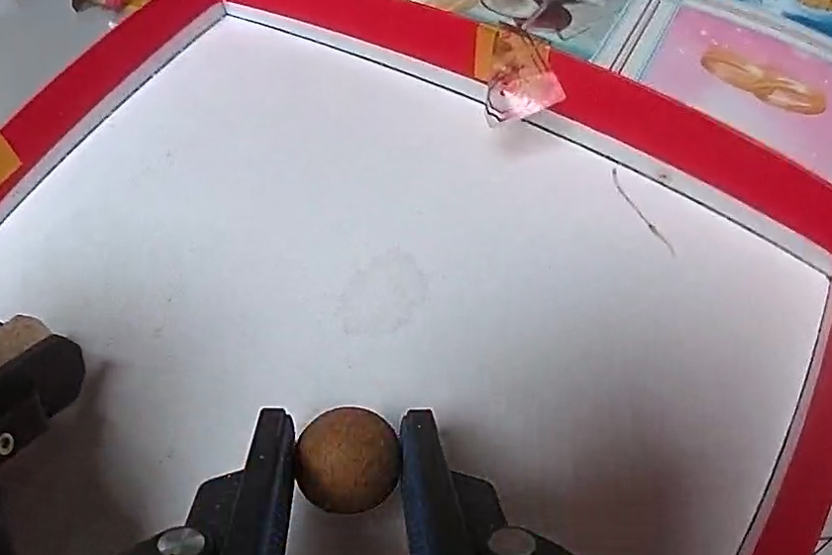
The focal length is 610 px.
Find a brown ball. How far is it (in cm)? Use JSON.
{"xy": [350, 459], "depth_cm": 11.7}
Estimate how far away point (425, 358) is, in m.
0.148
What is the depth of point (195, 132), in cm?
20.7
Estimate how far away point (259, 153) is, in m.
0.196
